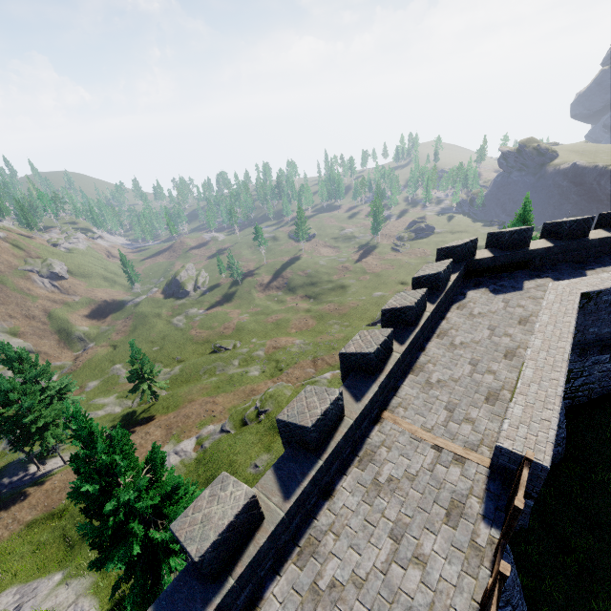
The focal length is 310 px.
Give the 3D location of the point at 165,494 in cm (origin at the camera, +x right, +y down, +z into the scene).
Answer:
(-612, 825, 1338)

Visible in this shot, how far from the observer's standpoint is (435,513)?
6.83 metres

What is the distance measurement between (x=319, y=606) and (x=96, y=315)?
89.3 m

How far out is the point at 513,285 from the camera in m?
14.2

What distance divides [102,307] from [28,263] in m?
21.5

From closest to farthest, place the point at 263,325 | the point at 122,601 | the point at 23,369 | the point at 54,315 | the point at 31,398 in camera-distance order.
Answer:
the point at 122,601 → the point at 31,398 → the point at 23,369 → the point at 263,325 → the point at 54,315

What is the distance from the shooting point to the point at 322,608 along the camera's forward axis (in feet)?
18.9

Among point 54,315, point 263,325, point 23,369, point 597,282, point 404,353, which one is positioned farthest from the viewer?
point 54,315

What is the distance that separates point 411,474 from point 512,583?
182 inches

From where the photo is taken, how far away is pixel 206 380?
46.7 m

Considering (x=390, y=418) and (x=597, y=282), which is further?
(x=597, y=282)

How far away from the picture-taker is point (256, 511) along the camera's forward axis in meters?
5.93

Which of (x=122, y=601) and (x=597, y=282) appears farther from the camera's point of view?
(x=122, y=601)

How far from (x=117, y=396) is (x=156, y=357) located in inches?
469

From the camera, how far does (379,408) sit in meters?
9.30

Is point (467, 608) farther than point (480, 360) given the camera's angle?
No

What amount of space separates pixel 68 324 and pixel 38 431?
169ft

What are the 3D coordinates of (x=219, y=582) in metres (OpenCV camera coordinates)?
(-1.54, 4.96, 5.46)

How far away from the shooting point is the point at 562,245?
14828mm

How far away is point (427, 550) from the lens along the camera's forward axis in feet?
20.6

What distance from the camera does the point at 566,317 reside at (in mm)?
10250

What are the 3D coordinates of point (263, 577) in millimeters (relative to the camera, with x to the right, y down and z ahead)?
(-846, 5536, 6227)

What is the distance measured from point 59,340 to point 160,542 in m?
75.3
